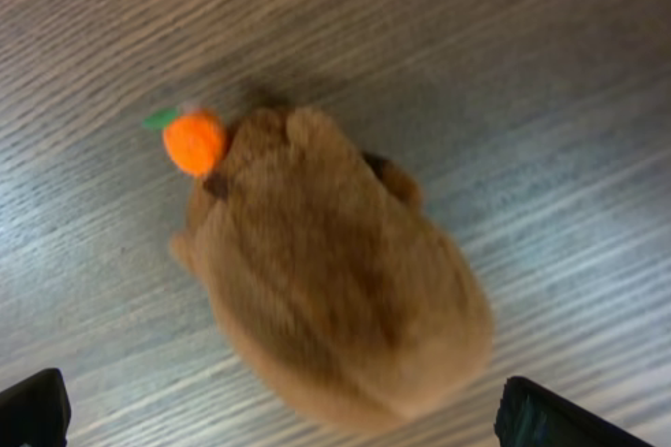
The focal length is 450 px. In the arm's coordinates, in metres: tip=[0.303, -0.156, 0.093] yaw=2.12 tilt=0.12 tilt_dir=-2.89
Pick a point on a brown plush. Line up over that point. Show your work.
Brown plush: at (347, 301)
Where the gripper would land: (286, 305)
Gap right in the picture ≈ 0.018 m
Gap up in the picture ≈ 0.001 m
Picture right, in the arm's axes = (cos(yaw), sin(yaw)) = (cos(2.12), sin(2.12)) = (-0.522, 0.853)
Picture up, in the arm's axes = (-sin(yaw), cos(yaw)) = (-0.853, -0.522)
Move = gap right × picture right + gap up × picture up = 0.018 × (-0.522, 0.853) + 0.001 × (-0.853, -0.522) = (-0.010, 0.015) m
Target = tip + move = (0.303, -0.156) + (-0.010, 0.015) = (0.293, -0.141) m
Distance to move = √((-0.010)² + 0.015²) = 0.018 m
Already lined up (within 0.02 m)? 0.018 < 0.02, so yes
